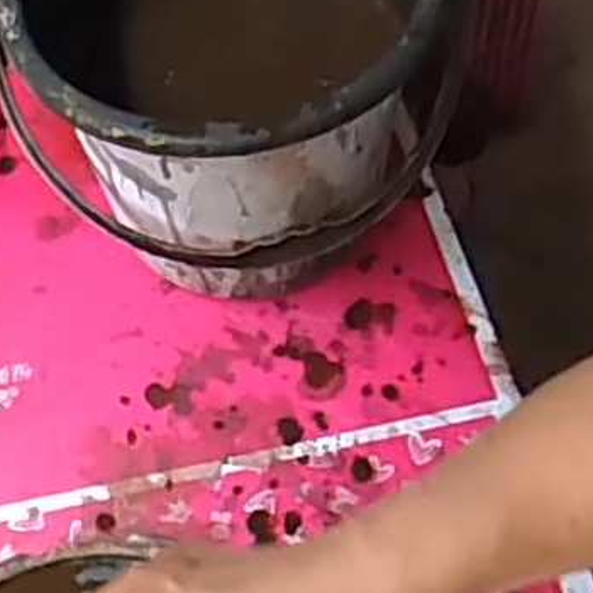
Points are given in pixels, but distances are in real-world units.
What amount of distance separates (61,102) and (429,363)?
319mm

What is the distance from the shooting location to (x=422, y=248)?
2.553 feet

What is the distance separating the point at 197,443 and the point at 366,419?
0.116m

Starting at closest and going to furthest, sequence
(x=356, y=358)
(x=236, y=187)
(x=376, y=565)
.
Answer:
(x=376, y=565)
(x=236, y=187)
(x=356, y=358)

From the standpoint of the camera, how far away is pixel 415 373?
73.1 cm

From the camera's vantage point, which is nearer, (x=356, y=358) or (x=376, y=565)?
(x=376, y=565)

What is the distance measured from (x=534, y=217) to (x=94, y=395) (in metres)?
1.022

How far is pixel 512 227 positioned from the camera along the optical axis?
159.6 centimetres

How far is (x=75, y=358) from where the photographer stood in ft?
2.452

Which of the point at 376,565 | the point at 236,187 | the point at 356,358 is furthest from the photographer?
the point at 356,358

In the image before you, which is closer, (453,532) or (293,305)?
(453,532)

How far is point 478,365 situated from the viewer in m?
0.732

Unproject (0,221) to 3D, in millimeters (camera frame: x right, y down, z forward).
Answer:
(-235, -60, 808)

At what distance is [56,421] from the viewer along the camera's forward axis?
722 mm

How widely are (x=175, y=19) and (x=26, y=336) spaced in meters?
0.257

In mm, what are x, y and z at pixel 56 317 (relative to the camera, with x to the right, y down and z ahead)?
(-178, 16, 763)

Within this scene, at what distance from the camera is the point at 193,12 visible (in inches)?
26.54

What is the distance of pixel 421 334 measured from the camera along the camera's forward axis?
74.5 centimetres

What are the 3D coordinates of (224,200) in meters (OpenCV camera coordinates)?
(-0.044, -0.059, 0.632)

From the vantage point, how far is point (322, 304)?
2.502 ft

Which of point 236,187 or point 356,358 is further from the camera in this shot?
point 356,358

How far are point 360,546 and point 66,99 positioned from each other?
12.21 inches

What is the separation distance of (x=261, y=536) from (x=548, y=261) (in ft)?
3.359
